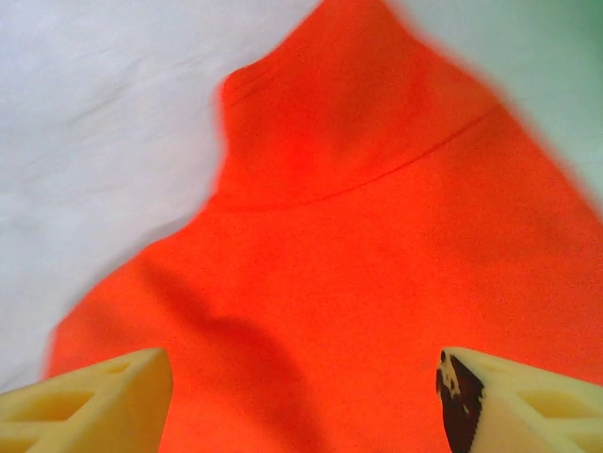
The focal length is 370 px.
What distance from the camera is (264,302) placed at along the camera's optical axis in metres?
0.209

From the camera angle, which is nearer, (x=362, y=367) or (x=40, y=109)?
(x=362, y=367)

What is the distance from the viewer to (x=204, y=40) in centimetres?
22.9

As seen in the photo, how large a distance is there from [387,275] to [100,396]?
16.1 cm

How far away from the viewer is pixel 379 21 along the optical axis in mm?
212

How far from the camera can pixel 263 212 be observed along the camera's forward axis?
0.215m

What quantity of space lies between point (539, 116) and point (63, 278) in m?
0.300

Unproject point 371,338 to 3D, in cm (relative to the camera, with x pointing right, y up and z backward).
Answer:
(4.1, -6.1, -20.3)

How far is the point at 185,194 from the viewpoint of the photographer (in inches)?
8.95

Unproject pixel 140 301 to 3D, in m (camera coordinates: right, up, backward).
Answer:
(-0.094, -0.044, -0.222)

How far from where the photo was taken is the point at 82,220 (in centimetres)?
23.7

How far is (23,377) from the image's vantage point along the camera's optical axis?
237mm

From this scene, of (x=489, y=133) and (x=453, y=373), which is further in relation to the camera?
(x=489, y=133)

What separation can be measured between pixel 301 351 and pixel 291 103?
14.2 cm

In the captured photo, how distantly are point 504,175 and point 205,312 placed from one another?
18.3 cm

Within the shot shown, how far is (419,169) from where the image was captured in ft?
0.676

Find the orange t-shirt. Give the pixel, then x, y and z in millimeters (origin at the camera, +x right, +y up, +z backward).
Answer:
(358,236), at (34, -5, -208)

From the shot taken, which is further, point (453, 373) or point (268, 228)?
point (268, 228)
